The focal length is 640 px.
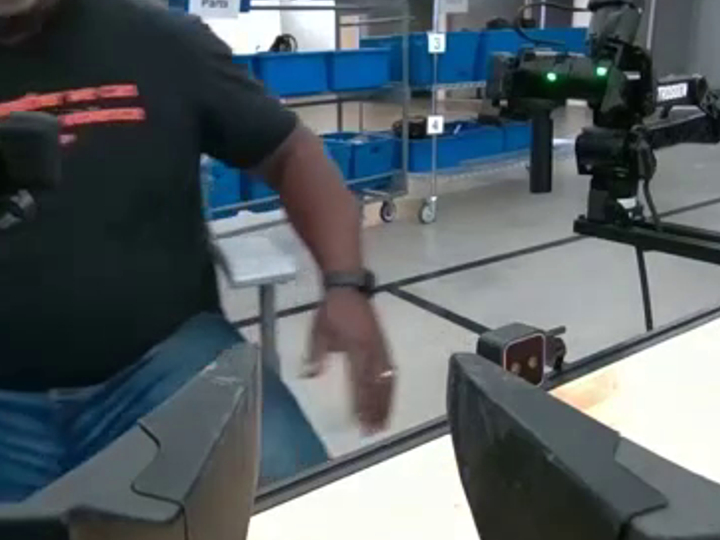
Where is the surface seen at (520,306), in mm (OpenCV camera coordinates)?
(602, 139, 2507)

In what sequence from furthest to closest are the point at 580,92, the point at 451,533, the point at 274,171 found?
1. the point at 580,92
2. the point at 274,171
3. the point at 451,533

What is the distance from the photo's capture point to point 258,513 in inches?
14.99

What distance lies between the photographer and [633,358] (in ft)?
1.86

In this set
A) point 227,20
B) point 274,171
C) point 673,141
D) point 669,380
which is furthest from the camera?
point 227,20

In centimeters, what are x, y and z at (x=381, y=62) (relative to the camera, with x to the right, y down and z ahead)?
(10.4, -106.4, 331.0)

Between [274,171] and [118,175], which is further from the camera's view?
[274,171]

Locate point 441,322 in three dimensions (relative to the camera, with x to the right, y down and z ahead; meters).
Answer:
(0.296, 0.195, 2.435)

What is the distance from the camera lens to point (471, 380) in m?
0.09

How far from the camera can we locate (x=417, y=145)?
345.8 centimetres

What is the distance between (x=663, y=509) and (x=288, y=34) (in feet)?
12.55

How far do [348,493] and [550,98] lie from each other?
0.64 m

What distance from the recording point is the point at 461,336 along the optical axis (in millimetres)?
2301

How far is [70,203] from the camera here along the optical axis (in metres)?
0.60

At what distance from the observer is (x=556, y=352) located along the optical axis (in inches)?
20.64

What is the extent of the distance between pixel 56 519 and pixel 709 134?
109.0 centimetres

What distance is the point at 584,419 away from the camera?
0.08 metres

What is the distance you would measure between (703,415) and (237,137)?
0.51m

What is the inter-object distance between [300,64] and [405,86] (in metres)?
0.58

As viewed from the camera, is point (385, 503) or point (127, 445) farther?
point (385, 503)

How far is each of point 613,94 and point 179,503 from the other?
2.854 ft

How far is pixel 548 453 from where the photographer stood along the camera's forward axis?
0.07 meters

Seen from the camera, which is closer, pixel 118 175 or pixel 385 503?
pixel 385 503
